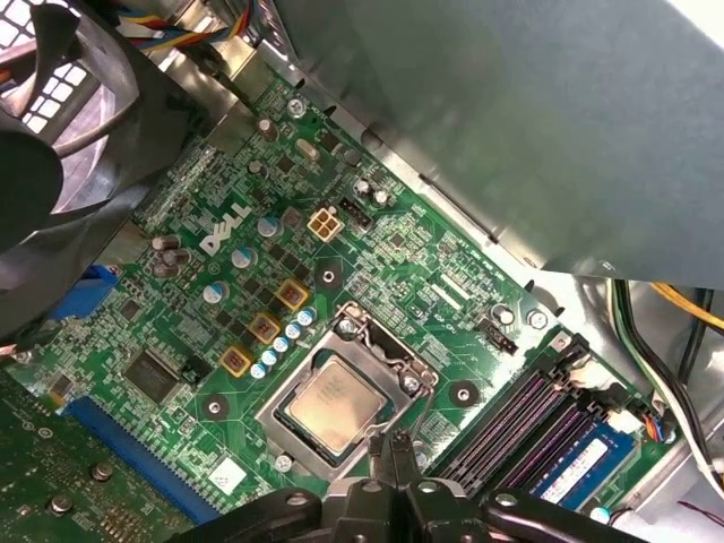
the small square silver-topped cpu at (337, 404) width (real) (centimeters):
3.0
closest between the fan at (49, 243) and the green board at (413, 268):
fan
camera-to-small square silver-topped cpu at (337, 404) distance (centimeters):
18.5
